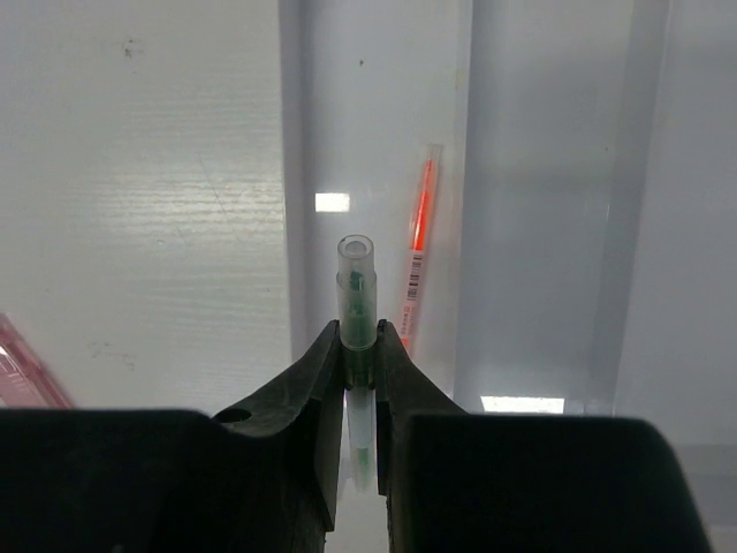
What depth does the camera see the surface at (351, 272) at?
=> 117 mm, roughly.
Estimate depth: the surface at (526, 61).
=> About 216 mm.
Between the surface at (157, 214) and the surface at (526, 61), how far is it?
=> Looks like 205 mm.
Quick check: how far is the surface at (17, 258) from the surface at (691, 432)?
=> Roughly 394 mm in a straight line.
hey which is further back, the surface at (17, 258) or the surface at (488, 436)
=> The surface at (17, 258).
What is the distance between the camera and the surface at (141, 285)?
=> About 252 mm.
